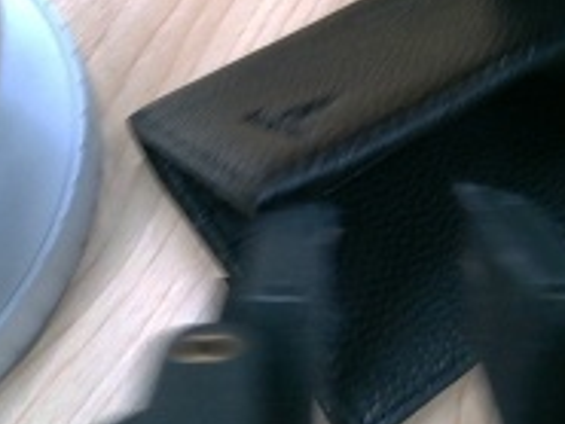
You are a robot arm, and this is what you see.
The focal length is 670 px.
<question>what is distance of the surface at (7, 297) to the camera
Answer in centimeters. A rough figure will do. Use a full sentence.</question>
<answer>Relative to the camera, the surface at (7, 297) sits at a depth of 15 cm.</answer>
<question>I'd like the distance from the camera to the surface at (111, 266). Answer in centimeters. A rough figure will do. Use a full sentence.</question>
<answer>Measured from the camera, the surface at (111, 266) is 17 cm away.</answer>
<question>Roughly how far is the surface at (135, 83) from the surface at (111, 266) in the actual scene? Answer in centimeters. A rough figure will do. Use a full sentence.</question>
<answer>distance from the surface at (135, 83) to the surface at (111, 266) is roughly 6 cm</answer>
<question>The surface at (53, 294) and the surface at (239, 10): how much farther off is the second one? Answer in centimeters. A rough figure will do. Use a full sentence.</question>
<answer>How much farther the surface at (239, 10) is than the surface at (53, 294) from the camera: 4 cm.</answer>
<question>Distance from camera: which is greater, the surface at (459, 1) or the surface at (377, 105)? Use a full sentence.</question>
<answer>Of the surface at (459, 1) and the surface at (377, 105), the one with the larger depth is the surface at (459, 1).</answer>
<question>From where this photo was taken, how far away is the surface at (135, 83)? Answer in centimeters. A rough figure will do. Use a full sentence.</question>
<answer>Measured from the camera, the surface at (135, 83) is 19 cm away.</answer>
